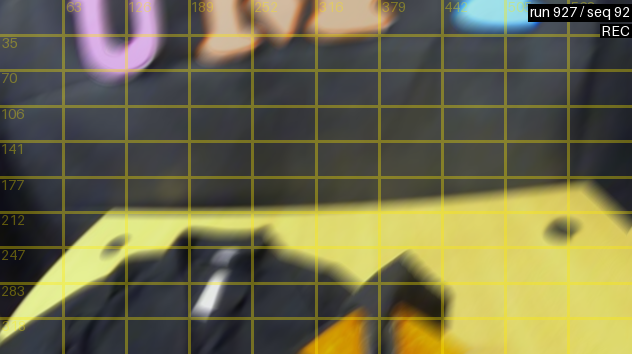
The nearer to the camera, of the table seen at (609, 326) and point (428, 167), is the table seen at (609, 326).
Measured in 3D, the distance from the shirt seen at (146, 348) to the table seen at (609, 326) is 58.6 centimetres.
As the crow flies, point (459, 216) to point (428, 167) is 15.4 centimetres.
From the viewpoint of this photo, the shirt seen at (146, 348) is 35.6 centimetres away.
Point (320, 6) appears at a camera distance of 56.2 centimetres.
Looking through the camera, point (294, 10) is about 57.2 centimetres away.
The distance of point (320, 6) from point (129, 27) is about 40.9 centimetres.
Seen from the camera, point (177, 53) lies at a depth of 62.8 centimetres.
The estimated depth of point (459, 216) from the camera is 57.4 centimetres.
